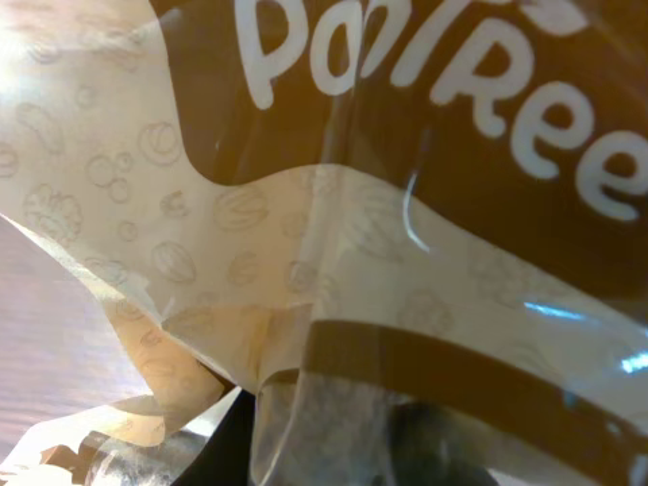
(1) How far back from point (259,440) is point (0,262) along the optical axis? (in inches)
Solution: Roughly 6.0 inches.
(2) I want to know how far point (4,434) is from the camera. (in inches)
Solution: Roughly 9.5 inches.
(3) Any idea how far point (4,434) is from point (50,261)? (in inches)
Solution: 4.4 inches or so.
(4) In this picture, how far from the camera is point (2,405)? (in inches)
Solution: Approximately 9.3 inches.
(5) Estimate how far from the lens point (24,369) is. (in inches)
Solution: It's roughly 9.1 inches from the lens.
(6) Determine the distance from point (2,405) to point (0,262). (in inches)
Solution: Just about 3.4 inches.
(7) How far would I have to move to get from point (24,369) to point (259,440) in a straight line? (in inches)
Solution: My estimate is 9.2 inches.
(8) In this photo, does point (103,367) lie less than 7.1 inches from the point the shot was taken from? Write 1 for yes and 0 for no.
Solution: 0
